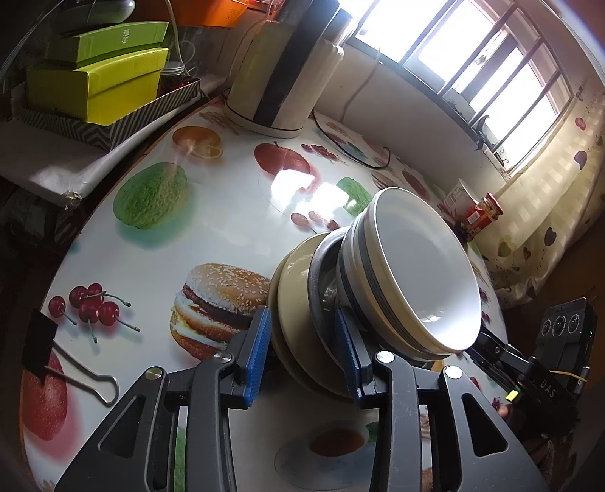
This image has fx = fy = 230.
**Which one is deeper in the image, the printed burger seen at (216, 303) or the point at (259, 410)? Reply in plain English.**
Out of the point at (259, 410) and the printed burger seen at (216, 303), the one further from the camera is the printed burger seen at (216, 303).

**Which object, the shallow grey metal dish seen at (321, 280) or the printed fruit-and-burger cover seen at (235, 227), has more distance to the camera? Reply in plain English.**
Of the shallow grey metal dish seen at (321, 280) and the printed fruit-and-burger cover seen at (235, 227), the more distant from the viewpoint is the printed fruit-and-burger cover.

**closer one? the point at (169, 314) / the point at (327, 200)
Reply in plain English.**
In the depth comparison of the point at (169, 314) and the point at (327, 200), the closer one is the point at (169, 314).

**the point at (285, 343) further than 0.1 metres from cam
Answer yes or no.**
yes

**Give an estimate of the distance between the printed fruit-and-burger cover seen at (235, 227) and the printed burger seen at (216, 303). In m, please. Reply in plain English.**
From the printed fruit-and-burger cover seen at (235, 227) to the printed burger seen at (216, 303) it is 0.076 metres.

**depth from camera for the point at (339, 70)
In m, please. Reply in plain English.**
From where the picture was taken, the point at (339, 70) is about 0.428 metres away.

